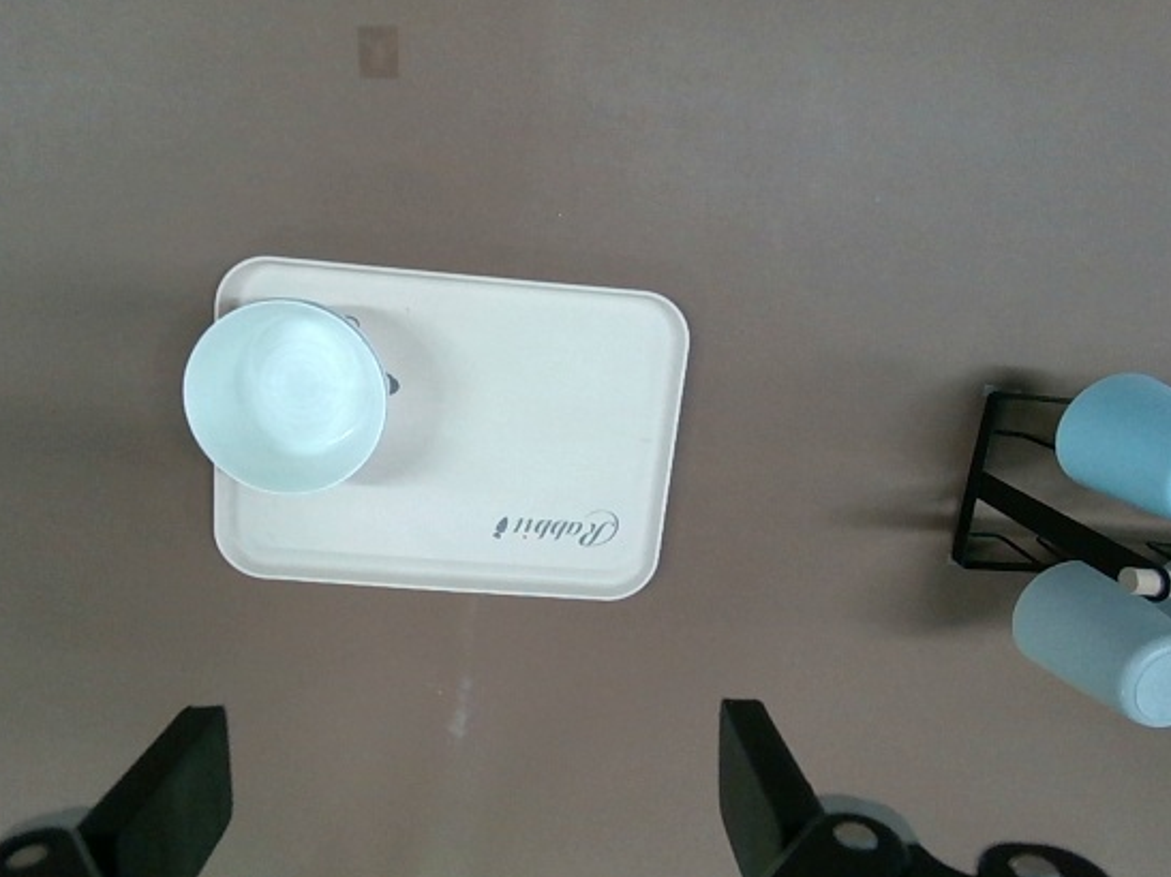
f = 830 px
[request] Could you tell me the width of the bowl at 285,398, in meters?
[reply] About 0.120 meters.
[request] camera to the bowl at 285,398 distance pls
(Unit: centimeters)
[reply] It's about 53.3 centimeters away.
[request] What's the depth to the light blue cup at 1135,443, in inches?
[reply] I'd say 18.0 inches.
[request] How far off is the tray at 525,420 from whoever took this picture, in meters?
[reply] That's 0.563 meters.
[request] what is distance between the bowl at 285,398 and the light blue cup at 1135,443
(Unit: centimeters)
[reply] 50.0 centimeters
